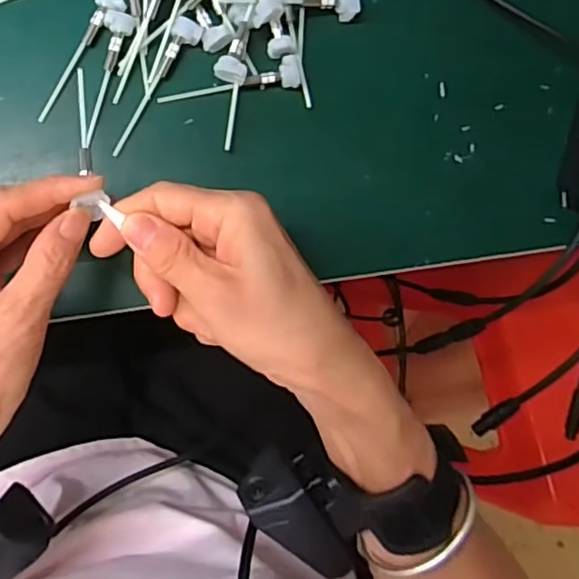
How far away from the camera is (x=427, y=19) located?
0.381 meters

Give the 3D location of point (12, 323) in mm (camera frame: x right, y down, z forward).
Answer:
(-117, 14, 250)

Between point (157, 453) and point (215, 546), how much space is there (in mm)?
110

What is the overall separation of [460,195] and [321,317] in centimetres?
17.0

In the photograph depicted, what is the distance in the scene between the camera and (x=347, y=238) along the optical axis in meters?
0.373

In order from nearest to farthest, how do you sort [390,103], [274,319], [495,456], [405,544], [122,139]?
[274,319]
[405,544]
[122,139]
[390,103]
[495,456]

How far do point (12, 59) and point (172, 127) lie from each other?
10.5 centimetres

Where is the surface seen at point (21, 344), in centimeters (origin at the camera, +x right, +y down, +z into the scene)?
(-11.4, 2.3, 25.2)

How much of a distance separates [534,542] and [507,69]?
1.127 m

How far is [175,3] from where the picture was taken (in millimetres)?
332

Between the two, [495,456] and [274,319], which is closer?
[274,319]

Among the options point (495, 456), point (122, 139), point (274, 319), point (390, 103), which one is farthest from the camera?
point (495, 456)

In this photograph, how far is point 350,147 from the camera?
0.373m

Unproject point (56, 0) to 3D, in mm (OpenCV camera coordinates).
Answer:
(-139, -173, 328)

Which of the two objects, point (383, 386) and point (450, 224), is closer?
point (383, 386)

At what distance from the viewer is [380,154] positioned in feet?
1.238

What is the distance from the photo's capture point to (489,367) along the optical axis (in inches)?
29.14

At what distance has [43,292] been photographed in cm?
25.7

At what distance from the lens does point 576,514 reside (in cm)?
71.4

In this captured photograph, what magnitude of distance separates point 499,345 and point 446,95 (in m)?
0.400

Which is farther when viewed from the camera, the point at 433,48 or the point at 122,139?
the point at 433,48

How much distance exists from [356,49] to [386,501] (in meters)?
0.250

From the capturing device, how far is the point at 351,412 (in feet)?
0.897
